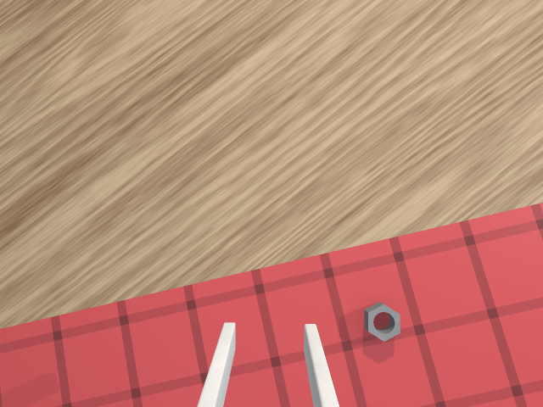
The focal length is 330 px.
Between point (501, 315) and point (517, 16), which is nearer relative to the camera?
point (501, 315)

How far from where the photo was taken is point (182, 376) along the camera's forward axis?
0.702ft

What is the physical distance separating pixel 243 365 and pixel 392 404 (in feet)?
0.315

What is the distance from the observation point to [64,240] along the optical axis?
23.2 centimetres

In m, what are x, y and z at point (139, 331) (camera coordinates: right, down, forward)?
(-0.088, 0.085, 0.219)

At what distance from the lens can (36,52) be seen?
251 mm

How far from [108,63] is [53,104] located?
51 mm

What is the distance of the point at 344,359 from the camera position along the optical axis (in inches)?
8.24

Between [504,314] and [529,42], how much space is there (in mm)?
186

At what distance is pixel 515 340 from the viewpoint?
20.4cm

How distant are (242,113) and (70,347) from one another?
0.198 m

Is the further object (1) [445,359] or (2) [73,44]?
(2) [73,44]

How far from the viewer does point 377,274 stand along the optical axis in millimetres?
214

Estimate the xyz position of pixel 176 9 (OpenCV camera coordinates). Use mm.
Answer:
(-72, -147, 249)

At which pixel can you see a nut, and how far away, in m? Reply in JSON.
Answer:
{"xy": [391, 326], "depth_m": 0.204}

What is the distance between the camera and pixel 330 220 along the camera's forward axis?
0.222 meters

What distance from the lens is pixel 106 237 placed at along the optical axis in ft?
0.754

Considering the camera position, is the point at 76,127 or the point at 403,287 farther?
the point at 76,127
